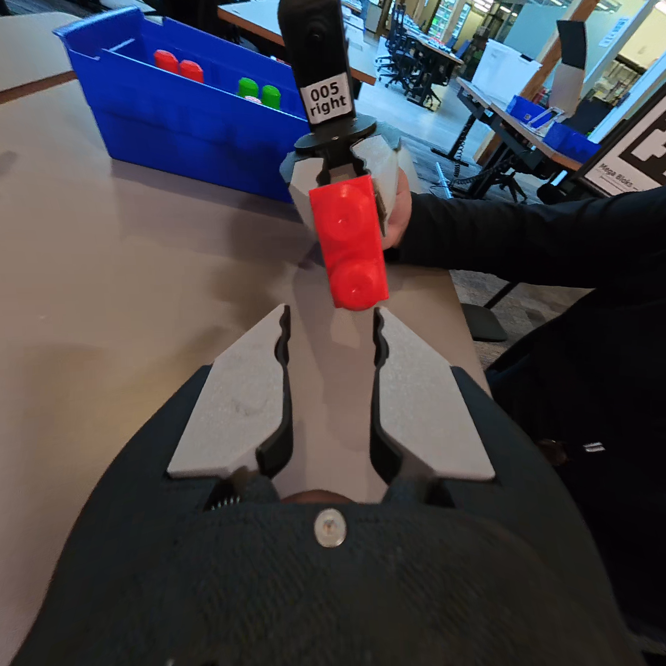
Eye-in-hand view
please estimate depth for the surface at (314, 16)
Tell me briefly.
Estimated at 7.6 inches.
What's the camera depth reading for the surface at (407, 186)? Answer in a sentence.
I'd say 10.8 inches.
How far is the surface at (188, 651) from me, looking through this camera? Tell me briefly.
About 1.5 inches from the camera.
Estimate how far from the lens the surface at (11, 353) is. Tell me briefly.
Somewhere near 6.9 inches.
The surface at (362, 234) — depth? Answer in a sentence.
The depth is 5.0 inches.
